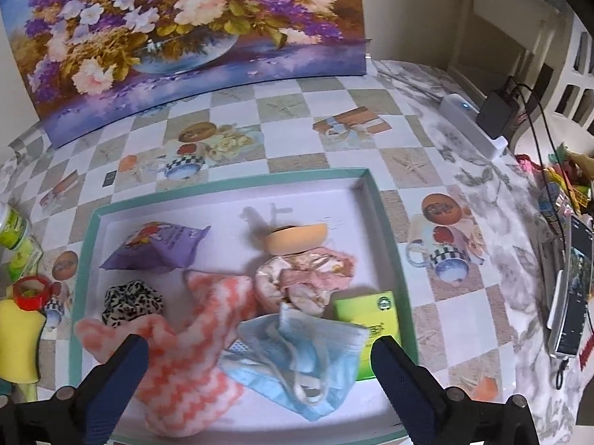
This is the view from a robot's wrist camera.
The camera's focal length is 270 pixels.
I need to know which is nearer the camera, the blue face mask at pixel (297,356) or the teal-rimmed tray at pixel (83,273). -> The blue face mask is closer.
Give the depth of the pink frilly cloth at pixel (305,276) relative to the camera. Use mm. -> 192 mm from the camera.
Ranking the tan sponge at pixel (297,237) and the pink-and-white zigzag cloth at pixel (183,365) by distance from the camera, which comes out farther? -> My answer is the tan sponge.
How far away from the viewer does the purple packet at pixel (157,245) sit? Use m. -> The purple packet at pixel (157,245) sits about 0.210 m away.
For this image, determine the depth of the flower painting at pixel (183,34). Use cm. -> Maybe 28.0 cm.
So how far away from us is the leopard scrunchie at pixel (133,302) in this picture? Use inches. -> 8.3 in from the camera.
